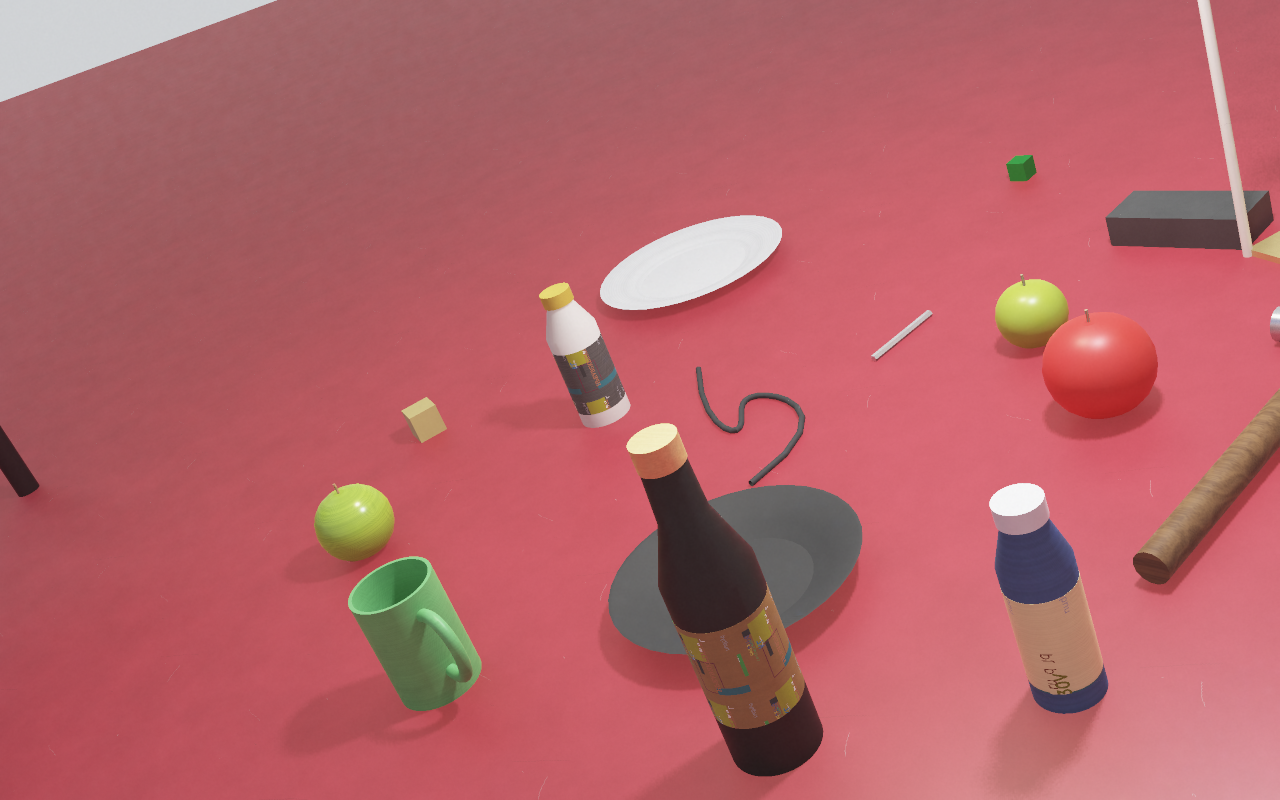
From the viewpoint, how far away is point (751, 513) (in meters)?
1.08

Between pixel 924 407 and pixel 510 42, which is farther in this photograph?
pixel 510 42

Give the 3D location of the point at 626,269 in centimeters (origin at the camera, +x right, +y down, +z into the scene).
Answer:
(-1.6, -15.4, 163.5)

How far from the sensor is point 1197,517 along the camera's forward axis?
87.5 cm

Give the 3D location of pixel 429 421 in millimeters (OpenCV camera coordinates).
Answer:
(-220, 22, 1445)

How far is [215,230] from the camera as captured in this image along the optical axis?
2.62 m

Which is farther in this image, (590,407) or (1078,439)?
(590,407)

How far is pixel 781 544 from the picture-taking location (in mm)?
1046

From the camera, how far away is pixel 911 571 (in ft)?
3.17

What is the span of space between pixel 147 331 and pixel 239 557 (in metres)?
0.94

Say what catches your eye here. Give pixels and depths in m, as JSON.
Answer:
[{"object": "block", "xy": [1186, 219], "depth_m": 1.210}]

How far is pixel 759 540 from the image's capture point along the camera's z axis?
106.1 cm

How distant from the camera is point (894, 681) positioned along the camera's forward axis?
87.7 cm

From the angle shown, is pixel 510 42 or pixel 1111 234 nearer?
pixel 1111 234

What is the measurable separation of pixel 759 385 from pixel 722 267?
0.30 meters

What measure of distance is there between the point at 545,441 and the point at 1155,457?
0.59m

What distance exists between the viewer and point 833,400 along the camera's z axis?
1.22m

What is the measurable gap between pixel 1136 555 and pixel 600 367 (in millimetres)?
579
